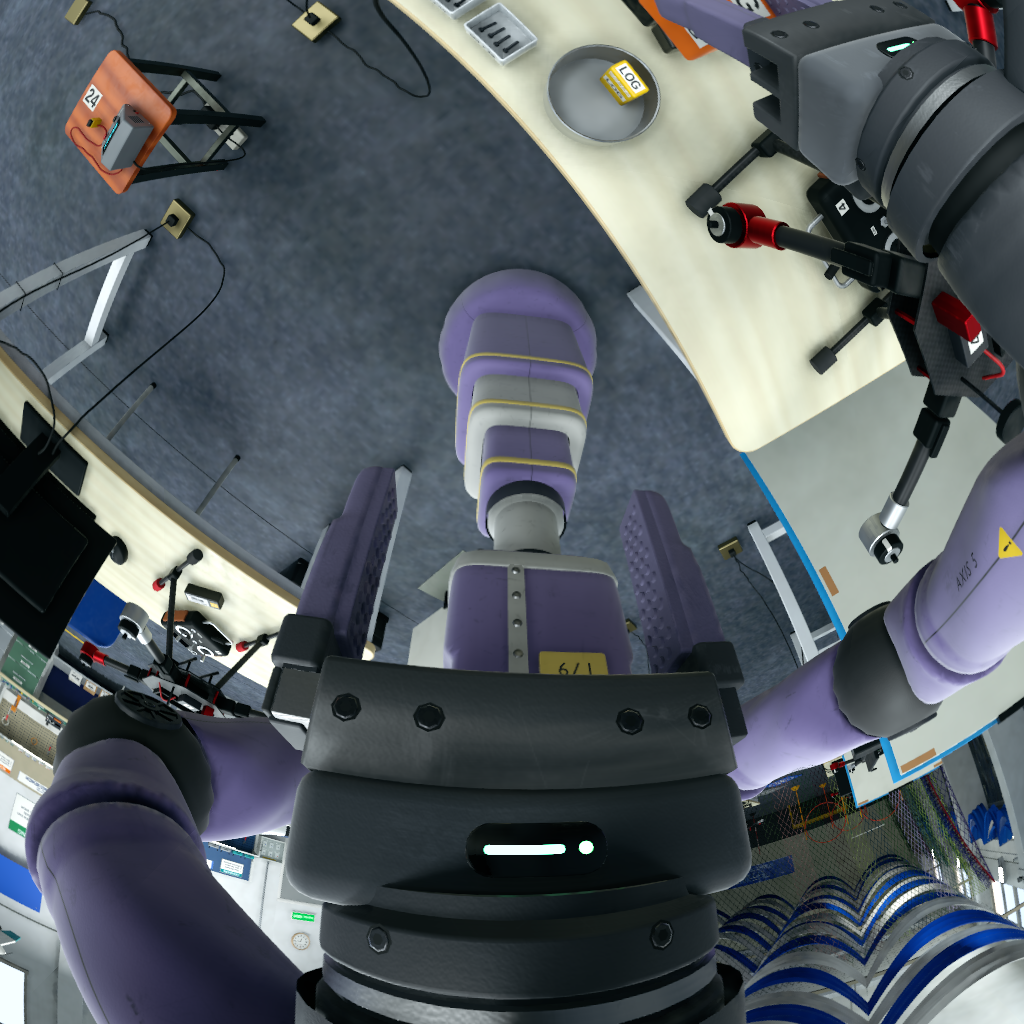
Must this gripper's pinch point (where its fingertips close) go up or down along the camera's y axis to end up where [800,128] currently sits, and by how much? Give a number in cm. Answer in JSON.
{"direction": "up", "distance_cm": 10.3}

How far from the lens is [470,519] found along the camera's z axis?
68.79 inches

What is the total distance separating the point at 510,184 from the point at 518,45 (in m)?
0.772

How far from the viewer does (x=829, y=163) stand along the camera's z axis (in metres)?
0.071

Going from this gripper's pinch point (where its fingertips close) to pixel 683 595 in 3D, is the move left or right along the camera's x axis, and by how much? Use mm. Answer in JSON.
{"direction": "right", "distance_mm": 40}

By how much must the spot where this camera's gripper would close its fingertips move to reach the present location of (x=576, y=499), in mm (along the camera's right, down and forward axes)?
(246, -44, 1549)

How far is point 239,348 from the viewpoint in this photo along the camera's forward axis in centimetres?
121.9

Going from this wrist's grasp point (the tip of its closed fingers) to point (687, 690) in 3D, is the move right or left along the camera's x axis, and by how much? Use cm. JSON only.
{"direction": "right", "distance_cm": 3.0}

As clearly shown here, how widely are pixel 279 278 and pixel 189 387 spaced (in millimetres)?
592

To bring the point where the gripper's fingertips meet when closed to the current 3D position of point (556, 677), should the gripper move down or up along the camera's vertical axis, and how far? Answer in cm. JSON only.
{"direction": "down", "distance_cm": 3.1}

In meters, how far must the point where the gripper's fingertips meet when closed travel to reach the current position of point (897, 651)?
0.217

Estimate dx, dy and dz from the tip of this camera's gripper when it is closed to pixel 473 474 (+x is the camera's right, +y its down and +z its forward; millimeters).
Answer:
(-69, -63, 652)

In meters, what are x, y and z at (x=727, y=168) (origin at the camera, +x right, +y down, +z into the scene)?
(0.245, -0.390, 0.354)

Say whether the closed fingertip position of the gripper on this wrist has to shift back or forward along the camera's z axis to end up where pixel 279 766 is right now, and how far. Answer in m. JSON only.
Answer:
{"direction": "forward", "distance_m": 0.067}

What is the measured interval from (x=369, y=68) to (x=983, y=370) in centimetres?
136.6

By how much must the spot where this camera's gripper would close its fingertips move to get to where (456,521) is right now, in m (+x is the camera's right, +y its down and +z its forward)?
(-0.221, 0.042, 1.624)

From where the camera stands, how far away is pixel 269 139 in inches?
30.81

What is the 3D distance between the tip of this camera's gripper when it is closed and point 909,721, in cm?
24.9

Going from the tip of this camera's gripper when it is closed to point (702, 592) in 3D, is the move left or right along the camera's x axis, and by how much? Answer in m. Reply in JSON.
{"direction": "right", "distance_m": 0.045}

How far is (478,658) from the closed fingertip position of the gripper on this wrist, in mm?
293
